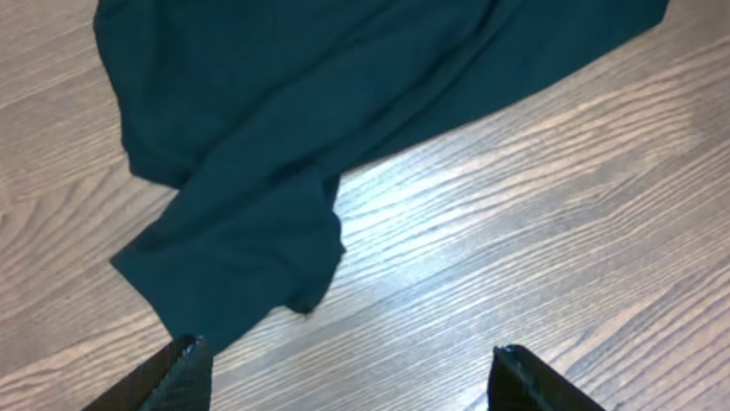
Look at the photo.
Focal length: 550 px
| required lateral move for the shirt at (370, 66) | right |
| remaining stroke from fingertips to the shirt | 15 inches |
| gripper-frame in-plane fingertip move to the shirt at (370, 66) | right: 1 inch and down: 2 inches |
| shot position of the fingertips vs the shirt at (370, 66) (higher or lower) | lower |
